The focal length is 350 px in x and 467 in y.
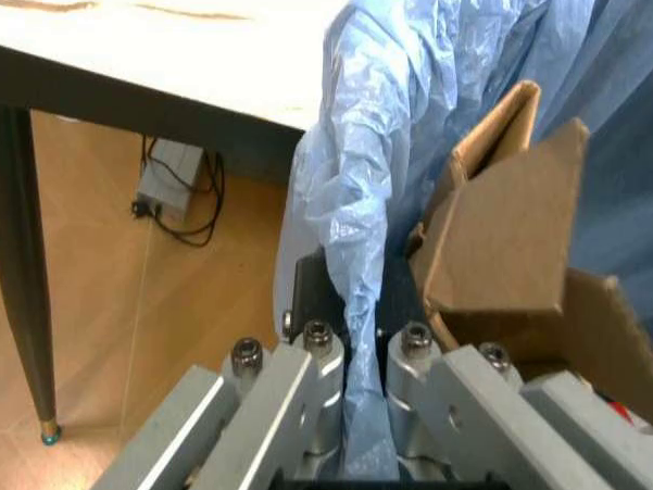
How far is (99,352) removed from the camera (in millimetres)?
807

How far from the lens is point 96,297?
33.62 inches

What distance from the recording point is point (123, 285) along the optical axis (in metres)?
0.890

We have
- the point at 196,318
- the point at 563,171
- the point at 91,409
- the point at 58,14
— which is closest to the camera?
the point at 563,171

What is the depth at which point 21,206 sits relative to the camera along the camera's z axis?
36.0cm

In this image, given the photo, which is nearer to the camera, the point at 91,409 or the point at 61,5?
the point at 61,5

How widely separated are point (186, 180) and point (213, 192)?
0.094m

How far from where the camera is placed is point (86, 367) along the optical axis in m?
0.785

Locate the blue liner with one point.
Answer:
(359,224)

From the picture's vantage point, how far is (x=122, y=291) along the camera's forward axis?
884mm

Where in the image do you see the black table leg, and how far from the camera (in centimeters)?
(16, 267), 40.6 centimeters

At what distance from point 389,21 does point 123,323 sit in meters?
0.916

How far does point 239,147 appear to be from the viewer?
0.246m

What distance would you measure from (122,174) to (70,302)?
1.043 ft

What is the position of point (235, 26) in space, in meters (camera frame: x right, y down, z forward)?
(-0.062, -0.113, 0.241)

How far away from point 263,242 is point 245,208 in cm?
10.8

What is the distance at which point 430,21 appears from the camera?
0.136 metres

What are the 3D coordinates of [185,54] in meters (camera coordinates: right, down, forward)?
(-0.086, -0.087, 0.213)

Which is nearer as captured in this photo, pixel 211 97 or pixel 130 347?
pixel 211 97
